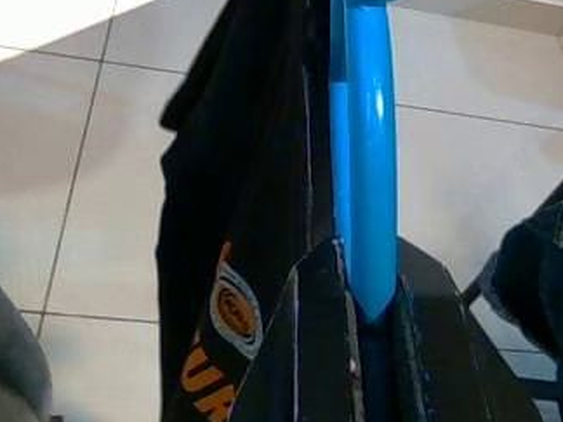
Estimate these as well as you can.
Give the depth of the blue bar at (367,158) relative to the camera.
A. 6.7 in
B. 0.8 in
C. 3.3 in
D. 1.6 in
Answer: C
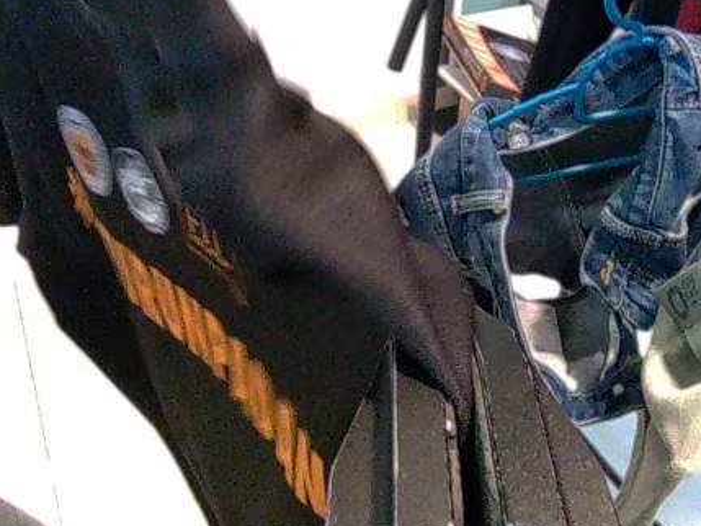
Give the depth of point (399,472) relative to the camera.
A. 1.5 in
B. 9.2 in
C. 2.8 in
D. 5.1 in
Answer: C
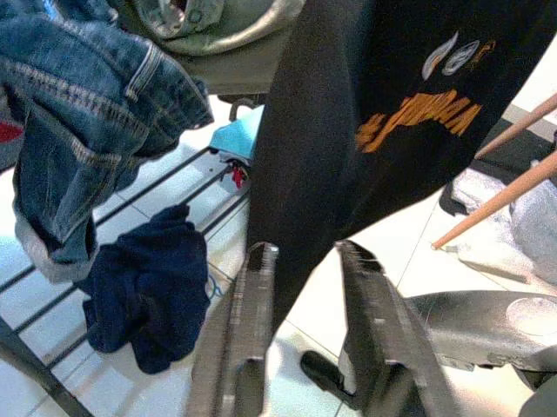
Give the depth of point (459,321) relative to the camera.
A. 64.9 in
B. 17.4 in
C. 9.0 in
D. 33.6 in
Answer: B
